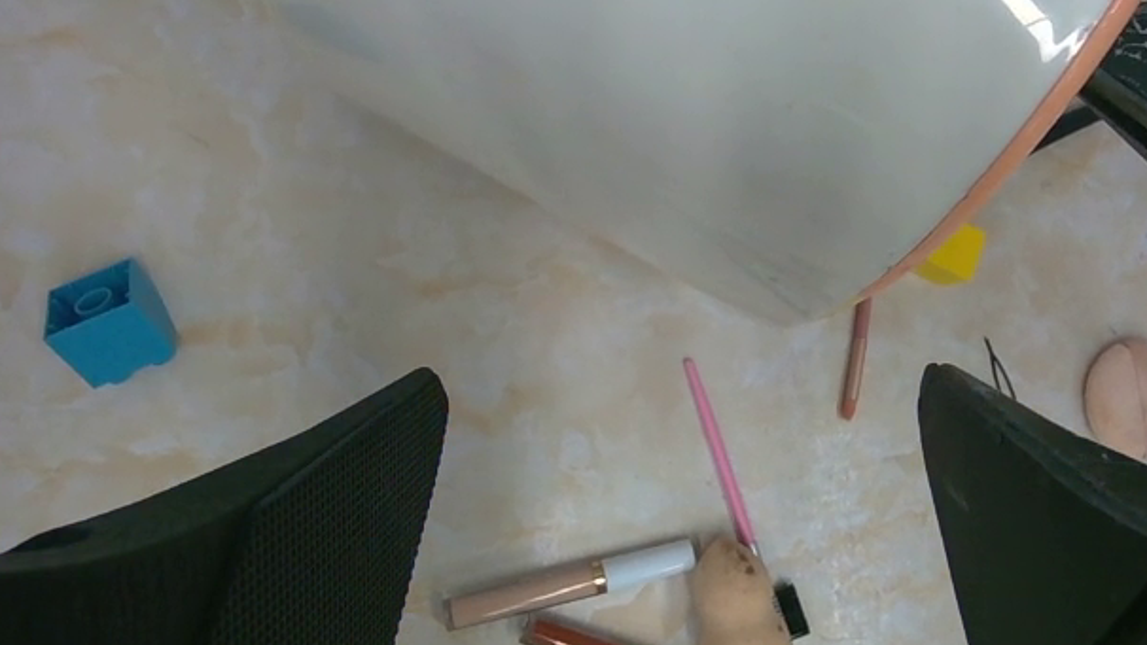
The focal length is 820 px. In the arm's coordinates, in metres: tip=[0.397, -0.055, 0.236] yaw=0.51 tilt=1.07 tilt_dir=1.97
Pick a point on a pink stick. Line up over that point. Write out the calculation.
Pink stick: pixel (693, 375)
Going straight down, the gripper lands at: (578, 414)
Gap right in the image ≈ 0.051 m
Gap up in the image ≈ 0.017 m
Image right, in the arm's axes = (cos(yaw), sin(yaw)) = (cos(0.51), sin(0.51)) = (0.873, 0.488)
Image up, in the arm's axes = (-sin(yaw), cos(yaw)) = (-0.488, 0.873)
Move = gap right × image right + gap up × image up = 0.051 × (0.873, 0.488) + 0.017 × (-0.488, 0.873) = (0.036, 0.040) m
Target = tip + move = (0.397, -0.055) + (0.036, 0.040) = (0.433, -0.015) m
Length of the move = √(0.036² + 0.040²) = 0.054 m
Lined up before moving (within 0.02 m)? 0.054 ≥ 0.02, so no
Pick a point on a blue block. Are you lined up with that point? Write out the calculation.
Blue block: pixel (108, 326)
Going straight down, the gripper lands at: (578, 414)
Gap right in the image ≈ -0.176 m
Gap up in the image ≈ 0.028 m
Image right, in the arm's axes = (cos(yaw), sin(yaw)) = (cos(0.51), sin(0.51)) = (0.873, 0.488)
Image up, in the arm's axes = (-sin(yaw), cos(yaw)) = (-0.488, 0.873)
Move = gap right × image right + gap up × image up = -0.176 × (0.873, 0.488) + 0.028 × (-0.488, 0.873) = (-0.167, -0.061) m
Target = tip + move = (0.397, -0.055) + (-0.167, -0.061) = (0.230, -0.116) m
Length of the move = √((-0.167)² + (-0.061)²) = 0.178 m
Lined up (within 0.02 m)? 0.178 ≥ 0.02, so no
